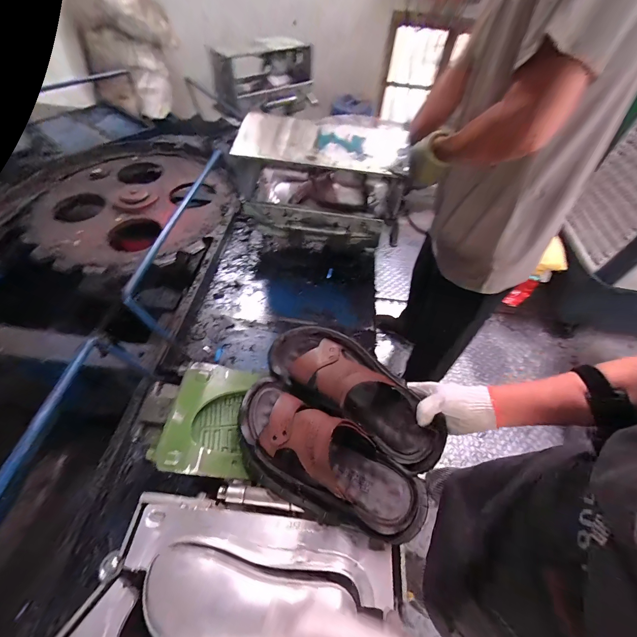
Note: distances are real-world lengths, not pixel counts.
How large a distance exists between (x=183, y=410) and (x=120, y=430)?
0.822 feet

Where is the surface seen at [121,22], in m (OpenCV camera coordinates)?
(-1.244, -1.866, 1.884)

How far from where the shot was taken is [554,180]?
572 millimetres

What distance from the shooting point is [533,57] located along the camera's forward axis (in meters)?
0.417

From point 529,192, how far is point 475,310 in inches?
31.49

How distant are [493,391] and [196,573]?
441 millimetres

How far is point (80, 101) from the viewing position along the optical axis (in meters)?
1.694

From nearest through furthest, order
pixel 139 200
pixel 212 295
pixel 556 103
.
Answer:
pixel 556 103 < pixel 212 295 < pixel 139 200

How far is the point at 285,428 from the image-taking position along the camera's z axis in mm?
414

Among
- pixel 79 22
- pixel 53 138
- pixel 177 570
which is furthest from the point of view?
pixel 79 22

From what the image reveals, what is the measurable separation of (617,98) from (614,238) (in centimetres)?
106.4

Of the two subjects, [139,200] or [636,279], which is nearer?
[139,200]

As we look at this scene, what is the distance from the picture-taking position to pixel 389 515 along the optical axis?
37.5cm

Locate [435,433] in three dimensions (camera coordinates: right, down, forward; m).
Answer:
(0.166, 0.163, 0.419)

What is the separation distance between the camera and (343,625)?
26.1 cm

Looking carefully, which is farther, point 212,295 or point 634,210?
point 634,210

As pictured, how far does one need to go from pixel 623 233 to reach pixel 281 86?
1561 millimetres

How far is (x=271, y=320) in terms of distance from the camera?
2.568ft

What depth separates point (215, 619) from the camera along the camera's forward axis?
33.8cm

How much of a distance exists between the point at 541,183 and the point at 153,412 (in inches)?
32.07

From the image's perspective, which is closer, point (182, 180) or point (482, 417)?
point (482, 417)

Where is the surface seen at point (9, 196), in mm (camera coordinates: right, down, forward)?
(-1001, -395, 969)

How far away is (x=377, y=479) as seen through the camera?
1.326 ft
